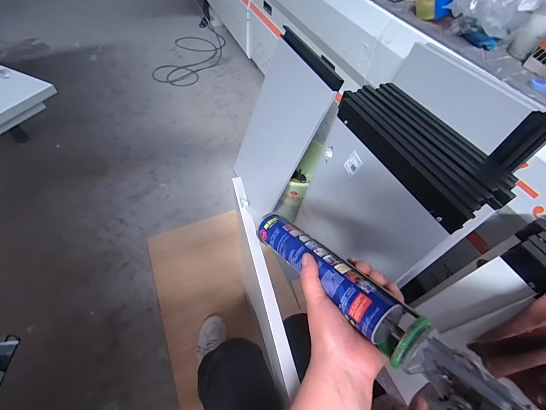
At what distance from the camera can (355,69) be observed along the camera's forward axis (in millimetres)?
978

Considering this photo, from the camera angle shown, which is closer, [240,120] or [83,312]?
[83,312]

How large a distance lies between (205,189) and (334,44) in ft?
2.870

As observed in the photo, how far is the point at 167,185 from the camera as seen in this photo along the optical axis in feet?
4.702

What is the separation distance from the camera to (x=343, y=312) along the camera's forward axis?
284mm

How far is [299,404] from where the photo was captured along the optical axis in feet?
0.840

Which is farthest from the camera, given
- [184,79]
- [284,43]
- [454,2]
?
[184,79]

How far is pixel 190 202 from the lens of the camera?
1368 millimetres

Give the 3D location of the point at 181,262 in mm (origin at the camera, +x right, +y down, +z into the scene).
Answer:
(-373, 235, 1115)

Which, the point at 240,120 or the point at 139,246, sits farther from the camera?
the point at 240,120

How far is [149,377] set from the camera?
35.76 inches

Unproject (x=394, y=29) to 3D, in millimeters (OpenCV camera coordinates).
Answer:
(347, -499, 784)

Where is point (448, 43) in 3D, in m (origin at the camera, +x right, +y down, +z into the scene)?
(0.444, -0.410, 0.695)

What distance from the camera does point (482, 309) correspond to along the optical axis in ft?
1.899

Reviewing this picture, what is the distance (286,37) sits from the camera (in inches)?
40.58

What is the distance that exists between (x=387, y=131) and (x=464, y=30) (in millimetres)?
386

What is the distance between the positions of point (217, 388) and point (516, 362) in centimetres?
53.2

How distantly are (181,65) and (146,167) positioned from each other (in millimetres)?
1158

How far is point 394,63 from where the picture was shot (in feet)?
2.635

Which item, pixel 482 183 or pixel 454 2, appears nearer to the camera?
pixel 482 183

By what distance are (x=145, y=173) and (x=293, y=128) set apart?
0.885 meters

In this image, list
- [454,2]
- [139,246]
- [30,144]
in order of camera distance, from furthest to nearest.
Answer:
1. [30,144]
2. [139,246]
3. [454,2]

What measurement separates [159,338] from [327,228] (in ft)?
2.341
